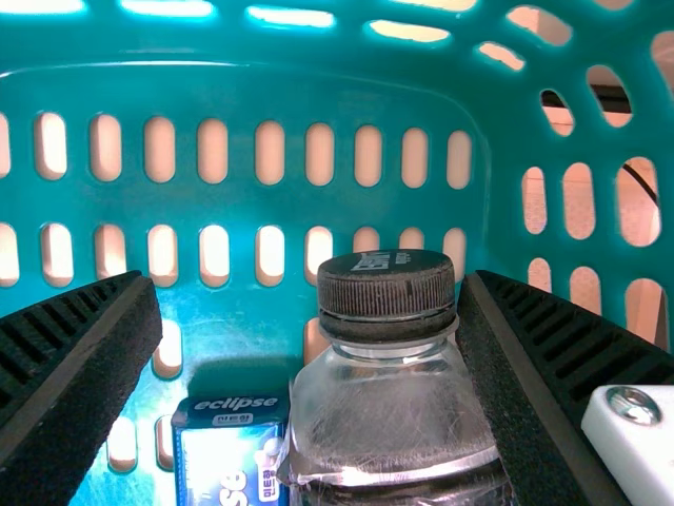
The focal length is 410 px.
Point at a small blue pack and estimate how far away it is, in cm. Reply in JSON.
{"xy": [228, 438], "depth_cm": 13.4}
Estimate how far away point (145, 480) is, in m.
0.156
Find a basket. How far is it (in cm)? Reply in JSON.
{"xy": [387, 123], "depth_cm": 15.3}
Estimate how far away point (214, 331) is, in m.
0.153
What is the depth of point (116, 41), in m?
0.125
